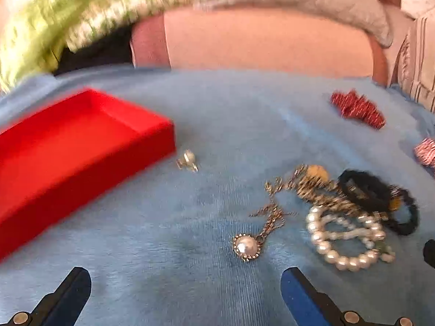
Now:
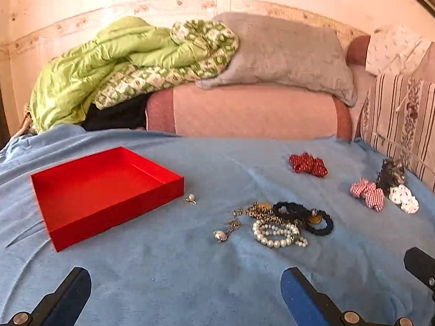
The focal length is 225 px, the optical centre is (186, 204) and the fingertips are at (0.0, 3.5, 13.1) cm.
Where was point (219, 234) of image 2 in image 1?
[245, 245]
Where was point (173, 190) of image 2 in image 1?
[156, 145]
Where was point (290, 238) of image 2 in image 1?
[374, 248]
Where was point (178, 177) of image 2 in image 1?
[165, 120]
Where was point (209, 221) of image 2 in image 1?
[222, 210]
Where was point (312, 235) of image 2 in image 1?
[395, 235]
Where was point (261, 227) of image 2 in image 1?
[321, 222]
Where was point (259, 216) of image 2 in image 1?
[315, 196]
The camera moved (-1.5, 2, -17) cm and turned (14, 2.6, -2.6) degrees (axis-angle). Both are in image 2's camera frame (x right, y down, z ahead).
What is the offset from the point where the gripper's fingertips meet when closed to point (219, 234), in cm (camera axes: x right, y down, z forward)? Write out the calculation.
In image 1: (245, 245)
Lens distortion: small
Corrected for the turn = (245, 245) rotated by (-14, -2.6, 2.6) degrees = (235, 308)
Disparity in y = 308 - 234 = 74 px
Pixels from centre = 308 - 204 = 104 px
Depth = (focal length · move down - pixels from centre · move ahead) / disparity = (225 · 2 - 104 · (-17)) / 74 = (450 - (-1768)) / 74 = 2218 / 74 = 30.0 cm
Right of the camera = (x - centre x) · depth / focal length = (219 - 186) · 30.0 / 225 = 4.4 cm
Down from the camera = (y - centre y) · depth / focal length = (234 - 204) · 30.0 / 225 = 4.0 cm
Offset = (right, down, depth) - fingertips = (4.4, 4.0, 30.0) - (0.0, 3.5, 13.1) = (4.4, 0.5, 16.9) cm
Between the fingers? no
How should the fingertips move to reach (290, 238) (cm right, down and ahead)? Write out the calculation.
In image 1: (374, 248)
Lens distortion: too large to triangulate
Estimated depth ≈ 28.2 cm
Right of the camera ≈ 14.3 cm
Down from the camera ≈ 4.6 cm
Offset = (right, down, depth) - fingertips = (14.3, 4.6, 28.2) - (0.0, 3.5, 13.1) = (14.3, 1.1, 15.1) cm
Between the fingers? no
